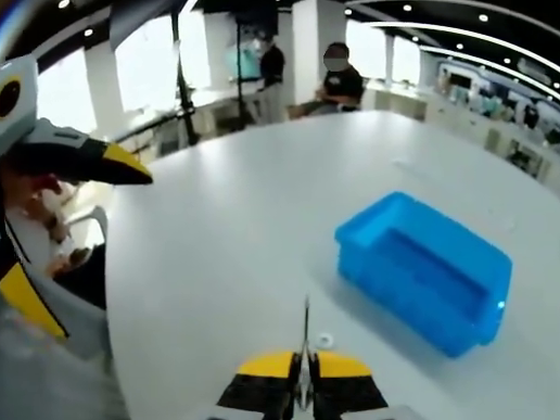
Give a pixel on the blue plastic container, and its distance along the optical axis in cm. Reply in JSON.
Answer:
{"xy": [431, 319], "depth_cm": 14.4}

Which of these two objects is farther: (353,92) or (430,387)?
(353,92)

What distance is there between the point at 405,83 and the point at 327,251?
5427 mm

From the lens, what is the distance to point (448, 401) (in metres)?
0.099

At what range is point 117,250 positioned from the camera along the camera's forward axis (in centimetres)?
29.6

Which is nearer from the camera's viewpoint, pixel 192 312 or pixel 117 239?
pixel 192 312

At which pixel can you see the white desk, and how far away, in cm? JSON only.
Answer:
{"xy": [224, 243], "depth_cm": 28.7}

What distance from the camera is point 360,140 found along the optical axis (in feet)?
1.918

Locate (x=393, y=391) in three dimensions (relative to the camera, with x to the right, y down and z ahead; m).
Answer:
(0.087, 0.141, 0.123)

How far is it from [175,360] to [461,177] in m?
0.617

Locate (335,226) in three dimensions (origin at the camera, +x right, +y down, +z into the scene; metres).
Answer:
(0.073, 0.021, 0.297)

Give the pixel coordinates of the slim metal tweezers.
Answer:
[305,332]

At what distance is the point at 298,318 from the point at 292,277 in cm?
5.0

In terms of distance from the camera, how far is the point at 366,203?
0.336 metres

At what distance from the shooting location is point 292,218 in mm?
316

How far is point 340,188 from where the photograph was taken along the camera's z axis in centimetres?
37.7

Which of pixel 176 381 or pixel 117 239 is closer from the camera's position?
pixel 176 381

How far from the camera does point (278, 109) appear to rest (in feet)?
7.658

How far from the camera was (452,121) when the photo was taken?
5.916ft

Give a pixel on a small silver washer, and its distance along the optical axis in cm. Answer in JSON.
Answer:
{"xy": [327, 341], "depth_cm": 17.1}

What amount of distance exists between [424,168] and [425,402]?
46.7 centimetres
